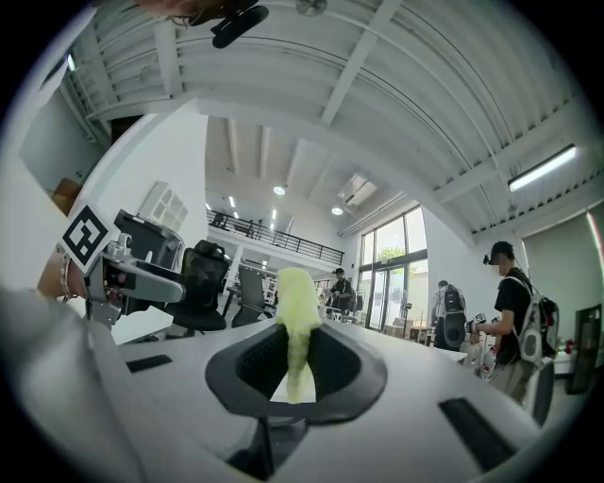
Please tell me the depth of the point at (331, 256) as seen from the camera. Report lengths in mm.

7362 mm

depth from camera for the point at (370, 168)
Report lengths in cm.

146.9 cm

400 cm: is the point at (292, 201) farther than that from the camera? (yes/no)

Yes

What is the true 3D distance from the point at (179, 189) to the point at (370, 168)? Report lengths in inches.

129.8 in

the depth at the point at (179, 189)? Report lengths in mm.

2177 mm

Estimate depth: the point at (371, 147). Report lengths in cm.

130.0 cm

